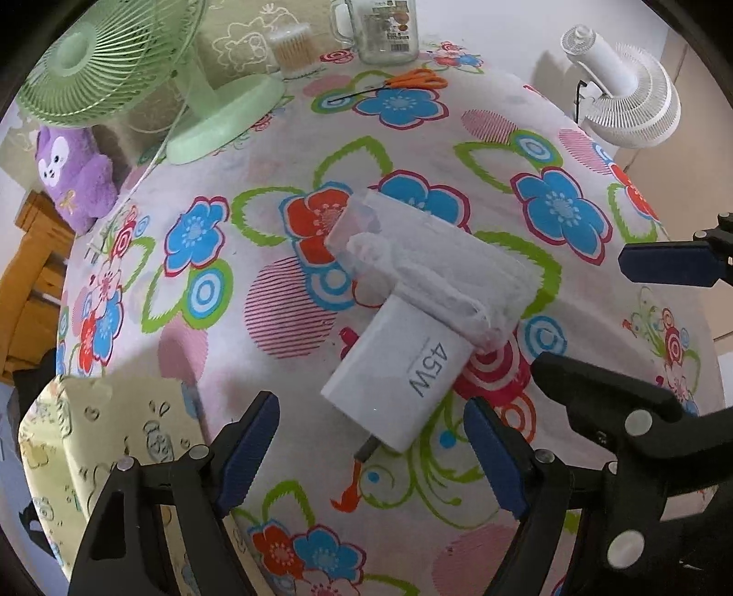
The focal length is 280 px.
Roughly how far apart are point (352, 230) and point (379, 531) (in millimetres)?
151

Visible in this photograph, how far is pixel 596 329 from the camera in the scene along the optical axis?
12.9cm

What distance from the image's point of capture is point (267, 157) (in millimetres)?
207

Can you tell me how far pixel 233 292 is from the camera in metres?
0.17

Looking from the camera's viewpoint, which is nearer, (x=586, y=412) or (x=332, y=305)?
(x=586, y=412)

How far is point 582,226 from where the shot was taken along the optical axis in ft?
0.49

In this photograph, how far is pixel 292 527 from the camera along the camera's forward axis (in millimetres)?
123

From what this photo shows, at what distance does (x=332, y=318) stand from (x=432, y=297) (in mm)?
62

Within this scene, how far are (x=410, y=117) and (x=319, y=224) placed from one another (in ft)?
0.44

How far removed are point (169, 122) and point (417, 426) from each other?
513mm

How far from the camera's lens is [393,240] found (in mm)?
114

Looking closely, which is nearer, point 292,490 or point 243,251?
point 292,490

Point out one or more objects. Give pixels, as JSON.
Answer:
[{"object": "purple plush", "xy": [76, 176]}, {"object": "clear plastic bag", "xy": [425, 256]}]

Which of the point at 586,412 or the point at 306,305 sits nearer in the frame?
the point at 586,412

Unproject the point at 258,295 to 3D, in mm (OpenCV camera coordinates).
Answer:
(-70, -15, 166)

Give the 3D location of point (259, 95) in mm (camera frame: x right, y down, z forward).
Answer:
(-127, -259, 229)

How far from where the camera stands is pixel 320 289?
0.16m

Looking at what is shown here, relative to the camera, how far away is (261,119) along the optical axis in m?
0.23
